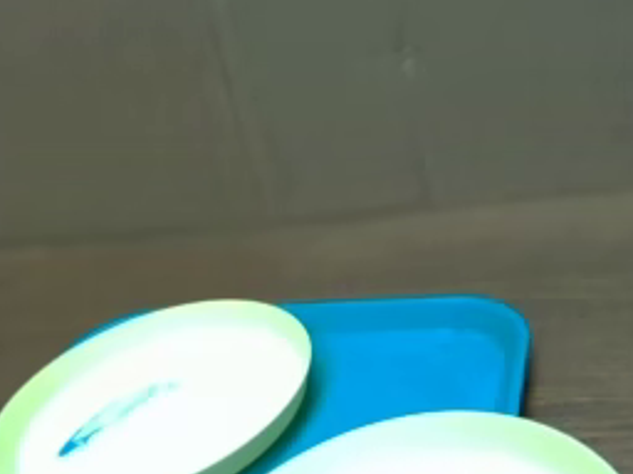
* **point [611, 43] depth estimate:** 549 millimeters
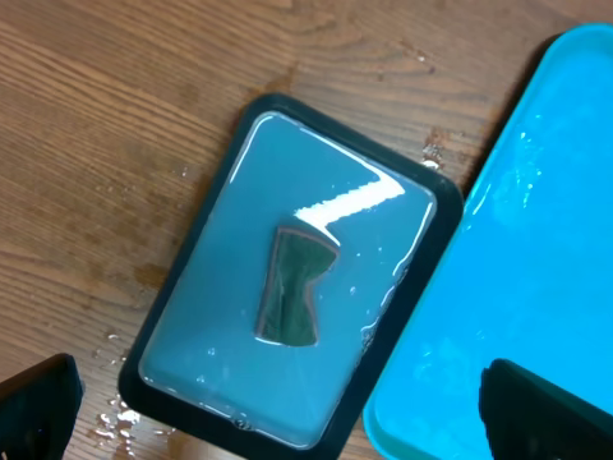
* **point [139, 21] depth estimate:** 331 millimeters
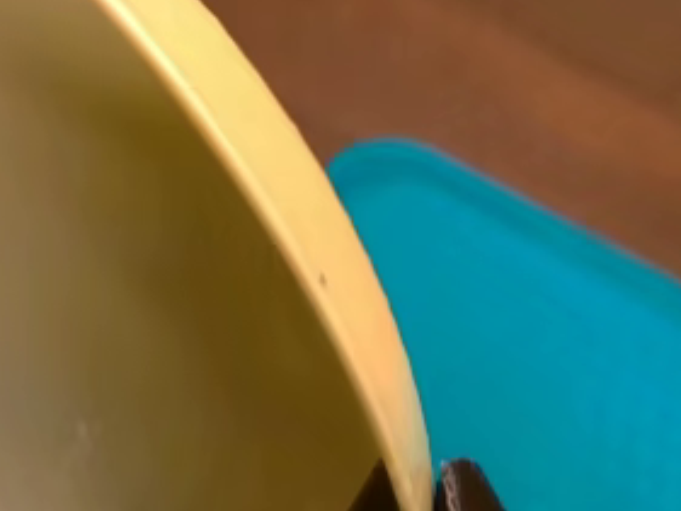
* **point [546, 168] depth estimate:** 466 millimeters
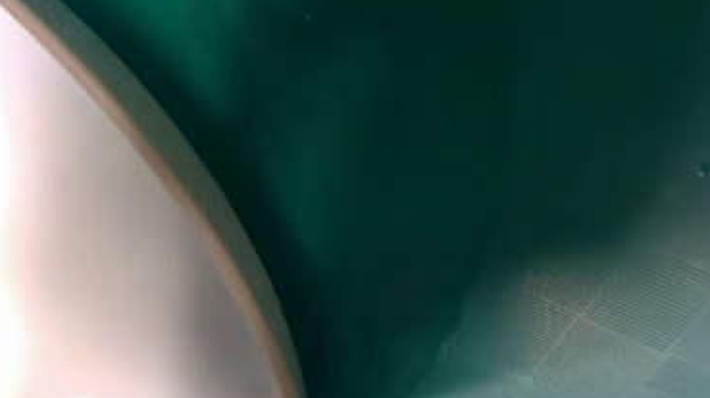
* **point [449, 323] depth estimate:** 90 millimeters
